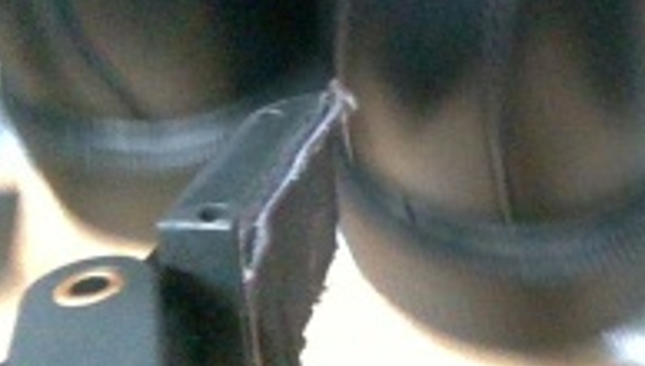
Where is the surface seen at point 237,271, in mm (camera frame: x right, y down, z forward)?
(-8, 8, 75)

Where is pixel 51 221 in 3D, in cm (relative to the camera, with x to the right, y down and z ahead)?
(-6.7, 0.9, 20.1)

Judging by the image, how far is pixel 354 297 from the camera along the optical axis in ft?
0.556

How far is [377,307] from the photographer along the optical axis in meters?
0.167

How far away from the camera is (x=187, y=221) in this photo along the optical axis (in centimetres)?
7.5

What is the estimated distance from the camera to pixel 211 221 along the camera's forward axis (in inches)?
2.99

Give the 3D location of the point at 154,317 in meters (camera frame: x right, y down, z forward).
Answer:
(-0.014, 0.012, 0.069)

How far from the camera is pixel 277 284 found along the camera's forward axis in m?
0.083

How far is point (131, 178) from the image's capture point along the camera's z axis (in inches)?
6.88

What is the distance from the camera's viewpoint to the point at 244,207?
3.02 inches

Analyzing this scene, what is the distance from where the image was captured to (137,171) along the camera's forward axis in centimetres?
17.4

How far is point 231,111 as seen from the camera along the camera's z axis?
0.561ft
